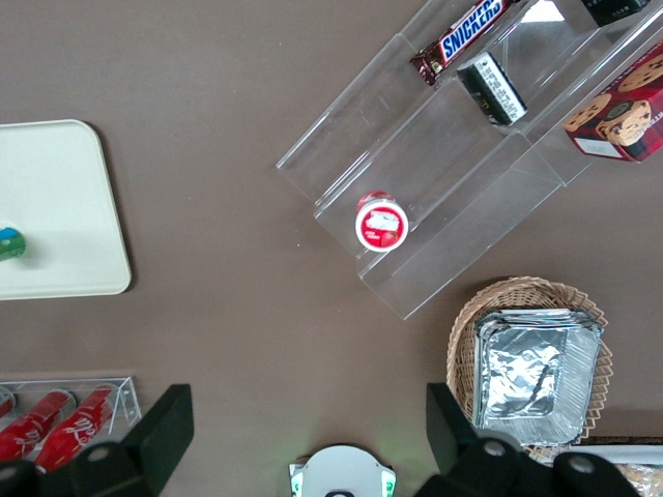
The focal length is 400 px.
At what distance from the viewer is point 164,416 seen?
116 millimetres

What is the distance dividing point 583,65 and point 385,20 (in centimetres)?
24.9

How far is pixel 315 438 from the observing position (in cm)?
71.2

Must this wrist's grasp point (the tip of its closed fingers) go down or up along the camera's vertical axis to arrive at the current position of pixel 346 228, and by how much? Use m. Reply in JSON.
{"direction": "up", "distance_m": 0.084}

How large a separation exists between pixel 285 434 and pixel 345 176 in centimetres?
46.9

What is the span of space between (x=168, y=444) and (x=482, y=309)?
0.514m

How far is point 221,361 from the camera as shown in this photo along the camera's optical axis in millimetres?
671

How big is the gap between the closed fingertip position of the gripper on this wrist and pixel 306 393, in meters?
0.566

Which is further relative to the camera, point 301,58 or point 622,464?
point 622,464

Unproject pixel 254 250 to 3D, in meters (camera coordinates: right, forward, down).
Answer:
(-0.125, 0.609, 0.001)

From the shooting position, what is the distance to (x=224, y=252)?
2.009 feet

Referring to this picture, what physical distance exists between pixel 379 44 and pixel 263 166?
0.740ft

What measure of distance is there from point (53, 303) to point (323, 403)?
0.479 meters

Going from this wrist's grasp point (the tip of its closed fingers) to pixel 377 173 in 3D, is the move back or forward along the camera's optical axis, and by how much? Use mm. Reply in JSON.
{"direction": "forward", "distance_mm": 410}

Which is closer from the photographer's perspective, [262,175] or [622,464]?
[262,175]

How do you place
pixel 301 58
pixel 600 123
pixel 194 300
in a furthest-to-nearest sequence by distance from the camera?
1. pixel 194 300
2. pixel 301 58
3. pixel 600 123

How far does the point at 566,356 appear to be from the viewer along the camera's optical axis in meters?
0.581

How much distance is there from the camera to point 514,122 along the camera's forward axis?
41.0 centimetres

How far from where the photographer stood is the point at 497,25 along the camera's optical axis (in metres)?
0.471

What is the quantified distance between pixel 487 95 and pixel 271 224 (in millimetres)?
337

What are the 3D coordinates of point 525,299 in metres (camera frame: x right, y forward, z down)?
(0.283, 0.594, 0.076)

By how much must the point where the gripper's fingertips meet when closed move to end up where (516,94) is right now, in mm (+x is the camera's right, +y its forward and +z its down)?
(191, 244, -209)

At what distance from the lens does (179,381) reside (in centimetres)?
68.6

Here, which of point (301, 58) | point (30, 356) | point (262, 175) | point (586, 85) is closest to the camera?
point (586, 85)

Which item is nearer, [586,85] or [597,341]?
[586,85]

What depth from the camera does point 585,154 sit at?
40.9 cm

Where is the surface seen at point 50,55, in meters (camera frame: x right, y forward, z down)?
(-0.388, 0.537, -0.263)
